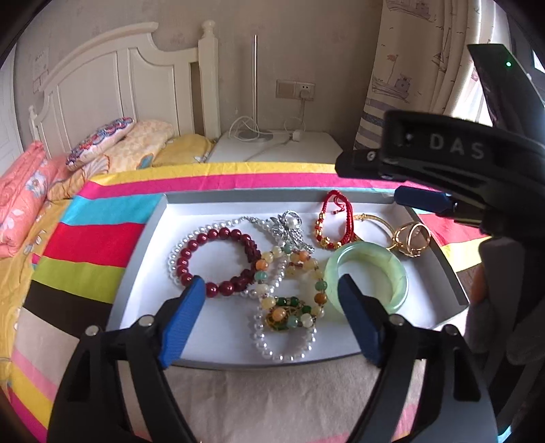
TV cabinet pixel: No TV cabinet in view.
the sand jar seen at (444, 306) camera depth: No sand jar in this image.
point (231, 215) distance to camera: 9.0 inches.
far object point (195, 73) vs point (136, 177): Point (195, 73).
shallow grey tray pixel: (150, 239)
